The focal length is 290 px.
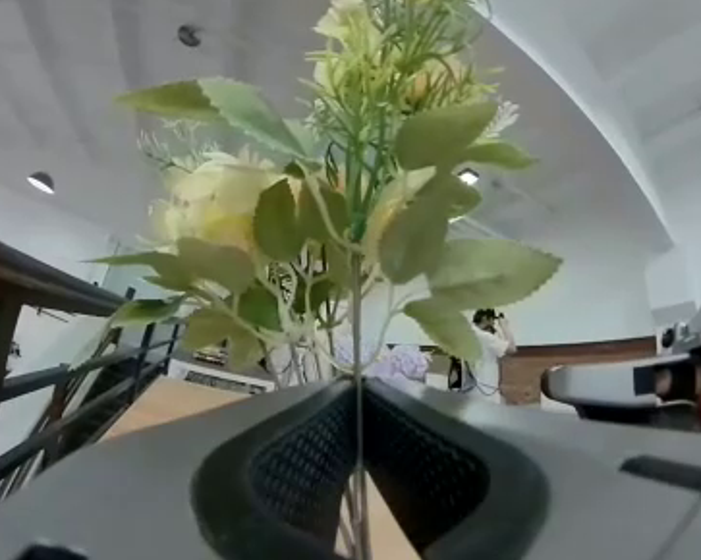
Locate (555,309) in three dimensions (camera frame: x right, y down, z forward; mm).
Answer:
(2468, 425, 3131)

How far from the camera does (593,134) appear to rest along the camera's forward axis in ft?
3.558

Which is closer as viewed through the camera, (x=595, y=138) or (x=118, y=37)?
(x=595, y=138)

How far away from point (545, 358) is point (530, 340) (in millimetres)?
289

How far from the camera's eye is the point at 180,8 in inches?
71.44

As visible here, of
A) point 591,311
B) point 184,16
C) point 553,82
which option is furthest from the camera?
point 591,311

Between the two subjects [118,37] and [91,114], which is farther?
[91,114]

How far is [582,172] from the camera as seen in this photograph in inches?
102.37

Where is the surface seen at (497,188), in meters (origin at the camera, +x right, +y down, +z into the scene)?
(1.815, -1.092, 3.226)

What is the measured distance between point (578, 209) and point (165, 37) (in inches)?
205.44

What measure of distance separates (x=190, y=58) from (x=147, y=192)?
392.6cm

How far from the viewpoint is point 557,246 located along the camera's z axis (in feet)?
10.550

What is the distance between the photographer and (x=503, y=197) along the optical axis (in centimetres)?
337.5

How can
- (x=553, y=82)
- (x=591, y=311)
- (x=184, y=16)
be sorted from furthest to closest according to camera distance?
(x=591, y=311) > (x=184, y=16) > (x=553, y=82)

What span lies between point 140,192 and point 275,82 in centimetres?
456.8

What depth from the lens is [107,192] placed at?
5.499 m

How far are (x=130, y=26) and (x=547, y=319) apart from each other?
591.7 centimetres

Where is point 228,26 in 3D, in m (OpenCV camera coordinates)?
(-1.189, -2.396, 2.026)

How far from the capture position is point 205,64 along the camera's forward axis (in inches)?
97.62

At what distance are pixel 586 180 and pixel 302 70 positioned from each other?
3.414 m

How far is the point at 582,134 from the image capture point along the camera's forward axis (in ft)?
3.631

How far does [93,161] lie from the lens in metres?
4.519
